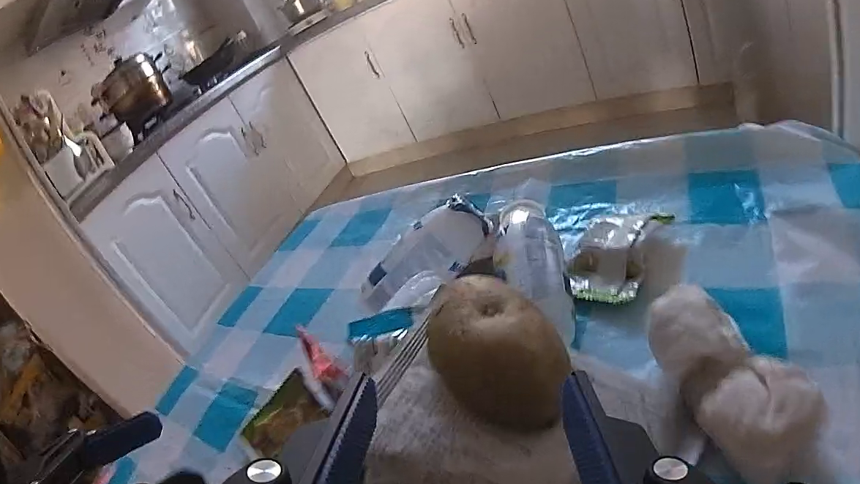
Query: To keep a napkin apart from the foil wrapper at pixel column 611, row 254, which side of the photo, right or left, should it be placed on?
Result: Left
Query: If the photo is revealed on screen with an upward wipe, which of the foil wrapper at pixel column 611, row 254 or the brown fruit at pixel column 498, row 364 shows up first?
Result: The brown fruit
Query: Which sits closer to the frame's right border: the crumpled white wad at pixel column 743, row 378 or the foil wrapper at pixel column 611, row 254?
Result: The crumpled white wad
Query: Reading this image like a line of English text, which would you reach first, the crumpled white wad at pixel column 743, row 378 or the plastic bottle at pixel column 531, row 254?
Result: The plastic bottle
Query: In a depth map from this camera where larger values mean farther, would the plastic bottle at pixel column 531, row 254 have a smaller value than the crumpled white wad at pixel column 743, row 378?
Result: No
